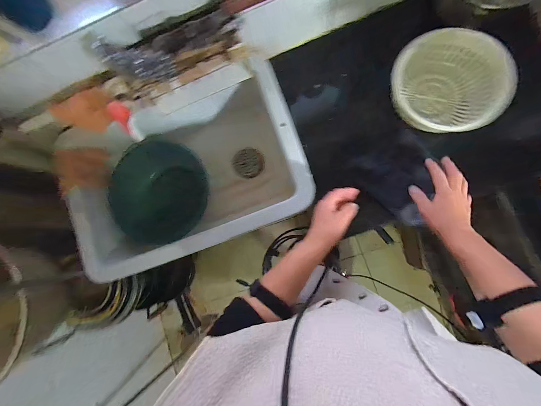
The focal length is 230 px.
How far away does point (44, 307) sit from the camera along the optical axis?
0.608m

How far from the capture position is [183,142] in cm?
60.4

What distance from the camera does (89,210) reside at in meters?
0.602

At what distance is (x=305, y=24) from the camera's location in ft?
1.777

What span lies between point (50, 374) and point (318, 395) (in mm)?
948

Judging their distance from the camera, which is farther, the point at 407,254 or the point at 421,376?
the point at 407,254

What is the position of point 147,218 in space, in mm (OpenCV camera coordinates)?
(-403, 52, 754)

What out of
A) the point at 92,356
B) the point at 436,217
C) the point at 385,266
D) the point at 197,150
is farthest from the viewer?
the point at 385,266

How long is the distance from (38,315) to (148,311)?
45.0 cm

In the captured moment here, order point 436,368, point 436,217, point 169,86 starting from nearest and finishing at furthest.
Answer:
point 436,368 < point 436,217 < point 169,86

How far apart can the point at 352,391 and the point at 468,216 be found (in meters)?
0.398

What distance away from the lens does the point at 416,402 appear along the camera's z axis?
162 millimetres

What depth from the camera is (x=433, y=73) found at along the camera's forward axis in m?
0.545

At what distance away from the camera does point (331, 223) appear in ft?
1.246

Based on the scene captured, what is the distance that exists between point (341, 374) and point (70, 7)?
2.407 ft

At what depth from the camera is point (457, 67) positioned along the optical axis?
0.517 m

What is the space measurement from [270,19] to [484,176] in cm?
60.9

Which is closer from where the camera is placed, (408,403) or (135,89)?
(408,403)

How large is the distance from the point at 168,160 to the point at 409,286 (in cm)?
115.2

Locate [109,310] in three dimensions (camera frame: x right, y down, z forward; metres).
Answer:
(-0.537, 0.360, 0.766)

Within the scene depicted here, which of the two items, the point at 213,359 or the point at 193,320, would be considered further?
the point at 193,320

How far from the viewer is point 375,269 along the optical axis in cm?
114.5

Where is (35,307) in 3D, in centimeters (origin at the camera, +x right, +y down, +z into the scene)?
(-58.6, 26.0, 57.1)
